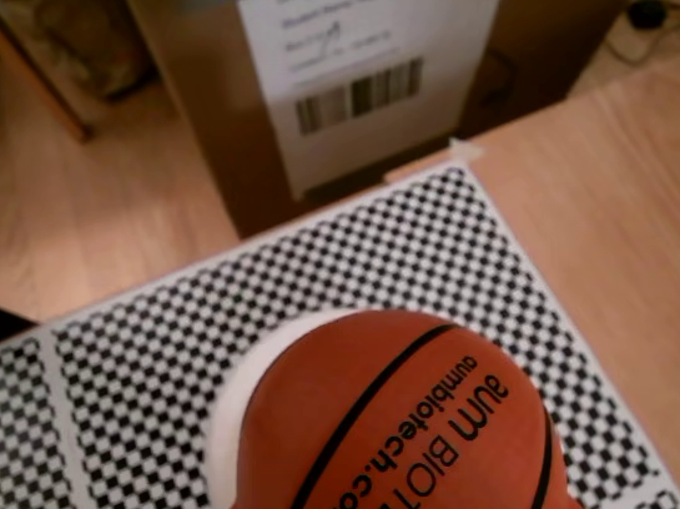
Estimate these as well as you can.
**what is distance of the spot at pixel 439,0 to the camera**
35.4 centimetres

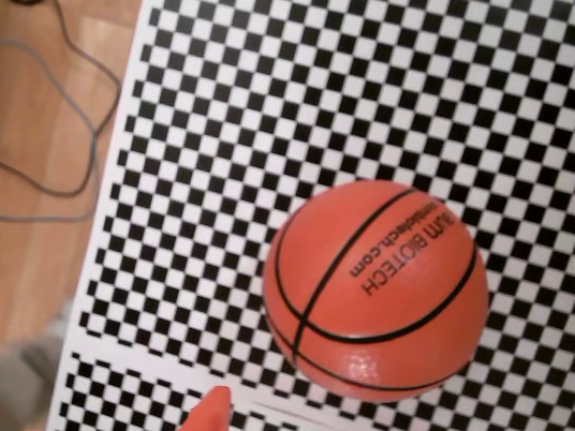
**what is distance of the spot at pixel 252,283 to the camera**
14.4 centimetres

